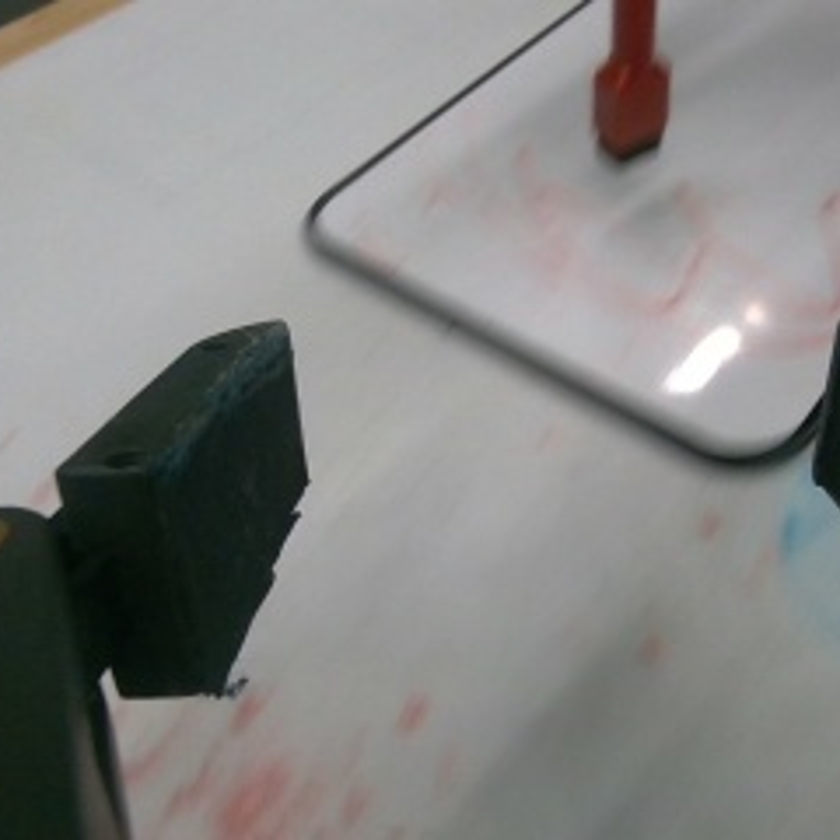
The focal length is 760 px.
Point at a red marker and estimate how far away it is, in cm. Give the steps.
Position in the image: (631, 78)
Endpoints: (596, 80), (666, 80)
Size in the image = 666 - 596 = 70 px
Real size ≈ 1.7 cm
Depth = focal length * real size / size in the image = 760 * 1.7 / 70 = 18.5 cm
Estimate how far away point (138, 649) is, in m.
0.072
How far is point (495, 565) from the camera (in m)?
0.155
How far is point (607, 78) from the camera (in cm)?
18.8
